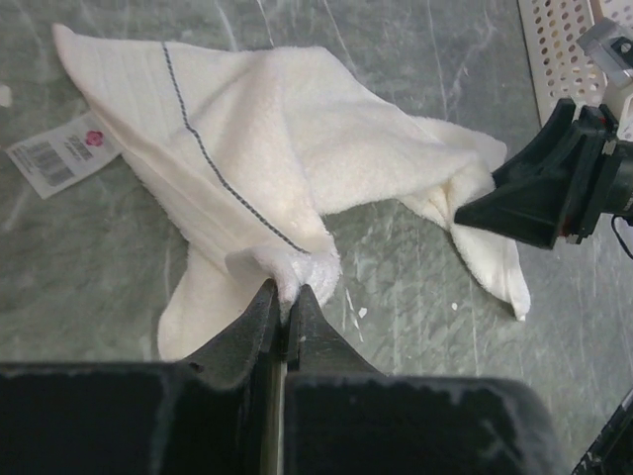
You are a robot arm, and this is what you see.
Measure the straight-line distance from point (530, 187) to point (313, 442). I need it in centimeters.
Approximately 35.1 centimeters

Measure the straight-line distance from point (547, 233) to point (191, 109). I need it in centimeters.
Approximately 28.8 centimeters

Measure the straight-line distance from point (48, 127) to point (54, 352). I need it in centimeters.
Approximately 11.6 centimeters

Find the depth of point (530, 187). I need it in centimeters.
Approximately 33.5 centimeters

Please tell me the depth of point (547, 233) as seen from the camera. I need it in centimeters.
Approximately 34.8 centimeters

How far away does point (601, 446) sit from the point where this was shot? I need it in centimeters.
Approximately 50.0 centimeters

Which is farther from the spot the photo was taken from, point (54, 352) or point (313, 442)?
Point (54, 352)

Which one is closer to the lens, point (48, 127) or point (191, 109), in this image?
Point (48, 127)

